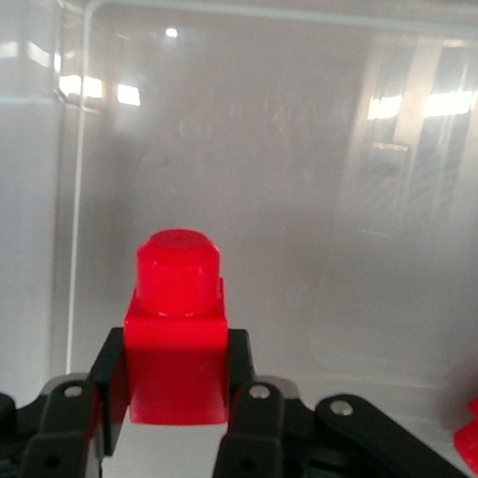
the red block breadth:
0.030 m
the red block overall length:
0.060 m
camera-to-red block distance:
0.135 m
